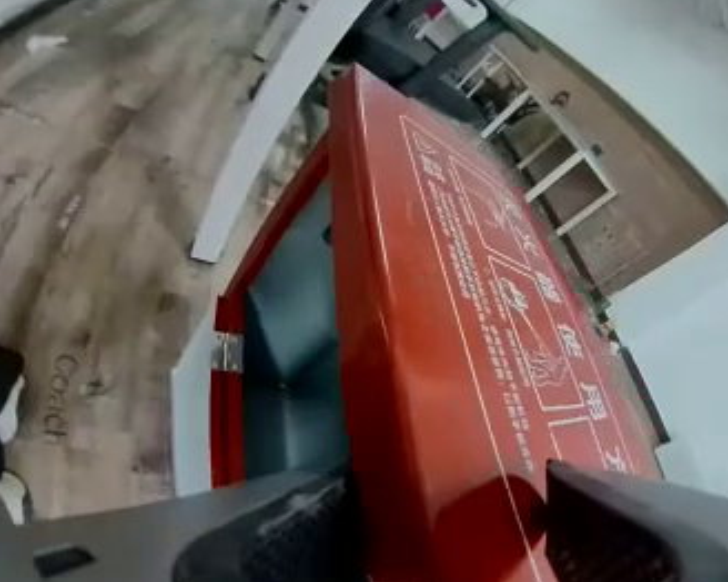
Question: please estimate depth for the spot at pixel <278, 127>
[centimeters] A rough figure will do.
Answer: 49 cm.

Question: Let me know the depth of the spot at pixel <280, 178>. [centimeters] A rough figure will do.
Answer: 99 cm.

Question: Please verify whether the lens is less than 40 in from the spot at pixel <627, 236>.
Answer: Nope.

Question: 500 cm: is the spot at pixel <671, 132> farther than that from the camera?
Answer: Nope.

